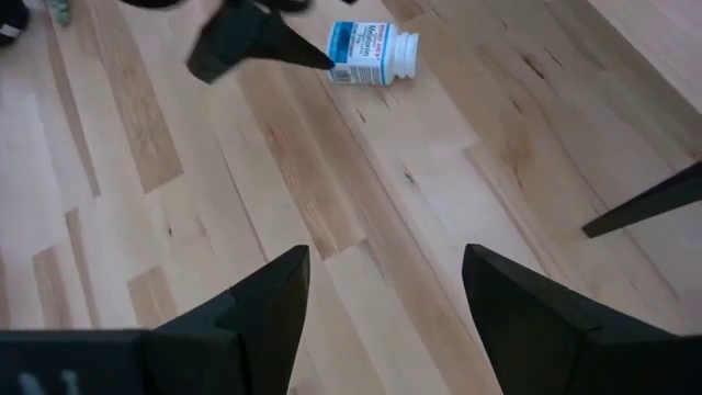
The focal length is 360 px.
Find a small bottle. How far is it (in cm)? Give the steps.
Pixel: (371, 51)
Opposite edges: (371, 83), (373, 23)
Span in pixels = sqrt((373 - 371)^2 + (83 - 23)^2) = 60 px
Physical span: about 5.3 cm
Distance = focal length * physical span / span in pixels = 360 * 5.3 / 60 = 31.8 cm
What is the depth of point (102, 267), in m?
0.343
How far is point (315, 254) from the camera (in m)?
0.315
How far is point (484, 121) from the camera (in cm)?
32.5
